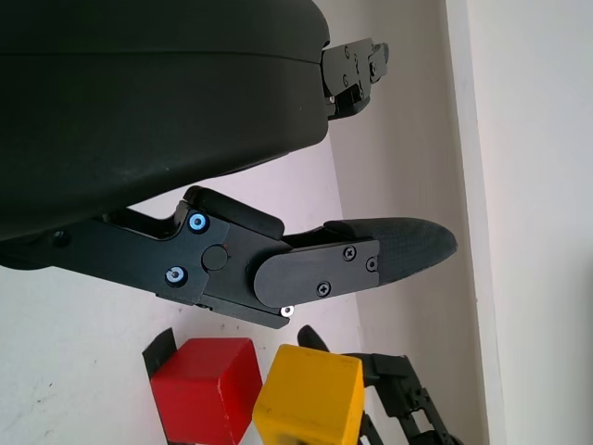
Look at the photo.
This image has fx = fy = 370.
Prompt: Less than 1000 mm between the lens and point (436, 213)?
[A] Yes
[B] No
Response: [A]

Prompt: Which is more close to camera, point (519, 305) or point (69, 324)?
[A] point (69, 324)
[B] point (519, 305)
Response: [A]

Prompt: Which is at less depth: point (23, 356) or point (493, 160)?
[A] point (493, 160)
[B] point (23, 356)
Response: [B]

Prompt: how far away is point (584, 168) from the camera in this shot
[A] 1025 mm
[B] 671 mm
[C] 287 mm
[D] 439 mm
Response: [D]

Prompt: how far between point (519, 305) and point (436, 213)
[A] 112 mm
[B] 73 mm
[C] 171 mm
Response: [C]

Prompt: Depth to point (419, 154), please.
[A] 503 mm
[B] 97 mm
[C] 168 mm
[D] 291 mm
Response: [A]

